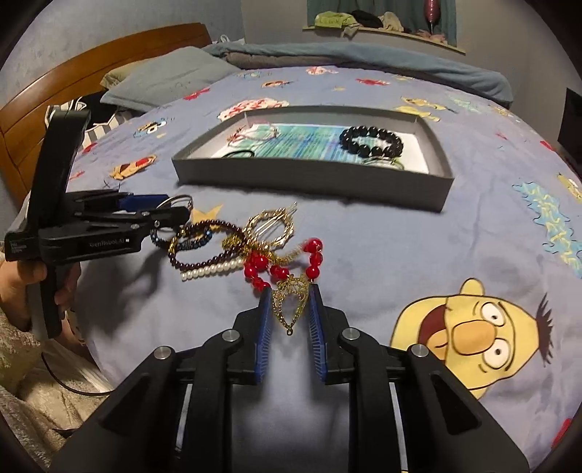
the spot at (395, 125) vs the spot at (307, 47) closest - the spot at (395, 125)
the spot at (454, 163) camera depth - 21 centimeters
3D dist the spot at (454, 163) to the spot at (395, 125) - 11 centimeters
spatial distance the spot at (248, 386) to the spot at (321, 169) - 17 centimeters
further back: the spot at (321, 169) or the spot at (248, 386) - the spot at (321, 169)
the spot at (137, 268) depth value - 18 centimeters
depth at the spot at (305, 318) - 13 centimeters
